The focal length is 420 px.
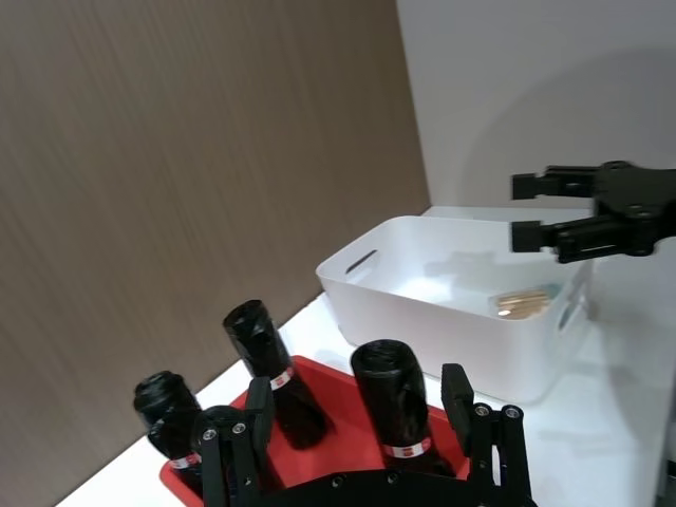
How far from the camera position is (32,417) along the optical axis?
16.84 inches

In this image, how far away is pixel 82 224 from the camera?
0.448m

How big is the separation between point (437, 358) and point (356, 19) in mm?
590

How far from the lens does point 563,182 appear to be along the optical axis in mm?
297

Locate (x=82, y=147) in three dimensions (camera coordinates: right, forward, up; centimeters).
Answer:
(-27.5, 44.1, 10.8)

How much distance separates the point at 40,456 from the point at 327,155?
553mm

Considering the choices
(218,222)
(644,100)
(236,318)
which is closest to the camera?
(236,318)

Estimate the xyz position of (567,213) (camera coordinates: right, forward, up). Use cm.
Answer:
(42.1, 76.6, 6.3)

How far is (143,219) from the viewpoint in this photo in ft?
1.626

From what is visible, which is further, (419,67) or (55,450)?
(419,67)

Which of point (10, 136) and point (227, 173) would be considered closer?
point (10, 136)

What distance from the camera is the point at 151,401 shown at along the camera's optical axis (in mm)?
320

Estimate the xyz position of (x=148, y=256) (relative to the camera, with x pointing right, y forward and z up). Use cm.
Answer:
(-23.3, 50.4, -1.0)

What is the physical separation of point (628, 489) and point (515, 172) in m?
0.590

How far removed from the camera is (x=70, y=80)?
1.402 feet

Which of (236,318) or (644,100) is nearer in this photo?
(236,318)

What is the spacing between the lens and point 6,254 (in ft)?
1.316

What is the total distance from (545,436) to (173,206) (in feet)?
1.582

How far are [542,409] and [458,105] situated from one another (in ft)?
1.932

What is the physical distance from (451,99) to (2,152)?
0.711 metres

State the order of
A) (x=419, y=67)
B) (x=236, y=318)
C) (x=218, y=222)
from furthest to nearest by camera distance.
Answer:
(x=419, y=67), (x=218, y=222), (x=236, y=318)

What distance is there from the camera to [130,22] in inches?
18.24

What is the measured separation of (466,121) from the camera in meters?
0.813
